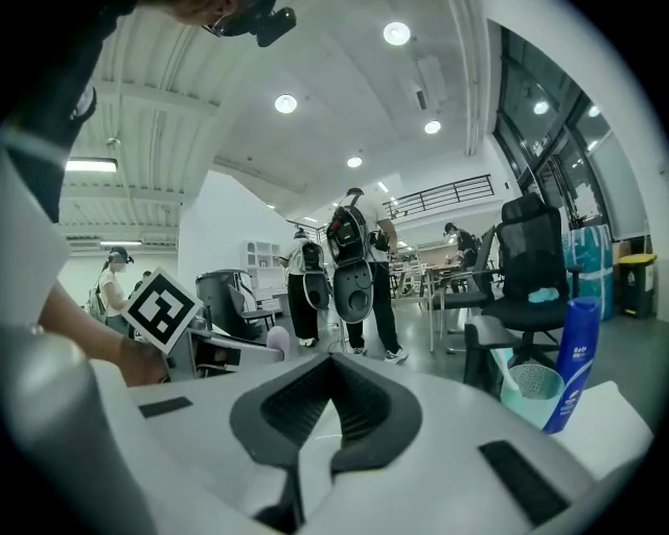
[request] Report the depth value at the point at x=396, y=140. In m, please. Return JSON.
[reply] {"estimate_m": 4.03}
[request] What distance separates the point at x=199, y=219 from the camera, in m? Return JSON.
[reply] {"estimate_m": 2.09}
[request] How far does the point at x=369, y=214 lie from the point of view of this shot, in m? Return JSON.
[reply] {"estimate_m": 1.17}
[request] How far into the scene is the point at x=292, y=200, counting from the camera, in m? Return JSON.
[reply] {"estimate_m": 6.53}
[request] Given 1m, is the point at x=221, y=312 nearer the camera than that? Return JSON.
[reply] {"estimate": false}
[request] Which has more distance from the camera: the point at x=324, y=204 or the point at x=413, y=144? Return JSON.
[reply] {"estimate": "point at x=324, y=204"}
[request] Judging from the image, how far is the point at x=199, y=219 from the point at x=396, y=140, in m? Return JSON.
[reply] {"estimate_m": 5.79}
